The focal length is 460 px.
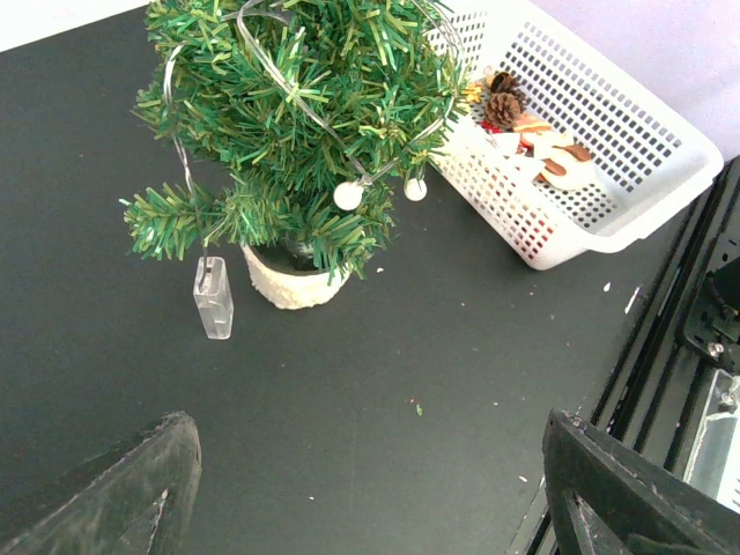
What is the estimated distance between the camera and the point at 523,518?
355mm

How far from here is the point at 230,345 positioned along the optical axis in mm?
380

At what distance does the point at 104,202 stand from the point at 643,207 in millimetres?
537

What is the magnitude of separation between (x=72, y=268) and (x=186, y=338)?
0.119 m

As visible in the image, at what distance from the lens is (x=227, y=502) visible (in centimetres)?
32.1

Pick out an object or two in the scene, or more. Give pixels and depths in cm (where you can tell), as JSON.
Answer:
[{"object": "white basket", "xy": [532, 220], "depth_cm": 42.9}, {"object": "clear box", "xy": [213, 298]}]

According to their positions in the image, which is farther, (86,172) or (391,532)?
(86,172)

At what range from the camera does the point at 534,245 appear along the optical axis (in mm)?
449

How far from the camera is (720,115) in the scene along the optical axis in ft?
2.210

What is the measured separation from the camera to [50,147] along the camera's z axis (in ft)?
1.458

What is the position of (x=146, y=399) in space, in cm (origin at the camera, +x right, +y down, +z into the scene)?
(-17.1, 9.0, 34.5)

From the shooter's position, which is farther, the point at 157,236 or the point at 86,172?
the point at 86,172

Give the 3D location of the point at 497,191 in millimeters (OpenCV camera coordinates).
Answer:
(128, -90, 453)

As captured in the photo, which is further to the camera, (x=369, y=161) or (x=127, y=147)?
(x=127, y=147)

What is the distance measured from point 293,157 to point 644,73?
70.9 cm

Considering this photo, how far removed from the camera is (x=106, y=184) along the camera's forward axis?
43.6 centimetres

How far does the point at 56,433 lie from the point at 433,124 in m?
0.330

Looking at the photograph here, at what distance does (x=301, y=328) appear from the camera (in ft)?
1.310
